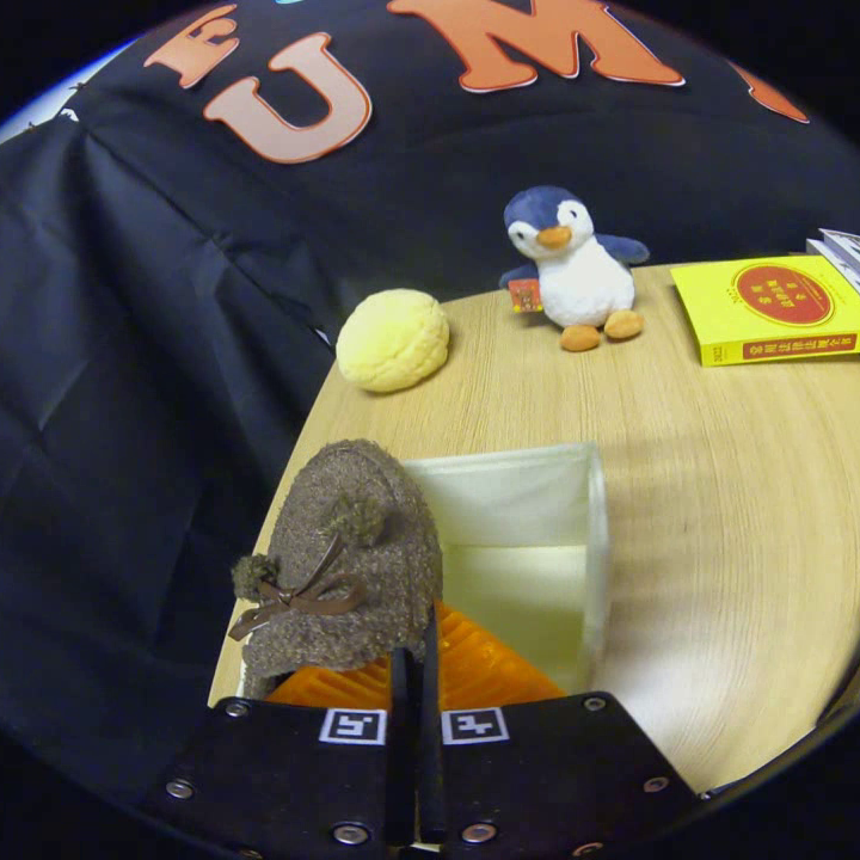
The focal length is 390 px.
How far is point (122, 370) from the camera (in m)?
0.621
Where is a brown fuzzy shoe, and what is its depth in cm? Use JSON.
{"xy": [343, 581], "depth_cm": 12.2}
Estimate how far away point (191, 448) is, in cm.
76.9
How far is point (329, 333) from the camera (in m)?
0.943
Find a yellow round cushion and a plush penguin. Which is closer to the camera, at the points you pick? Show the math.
Yellow round cushion: at (391, 342), depth ~ 46.1 cm
Plush penguin: at (582, 260), depth ~ 35.7 cm
Compare the depths: 35.7 < 46.1
Answer: plush penguin
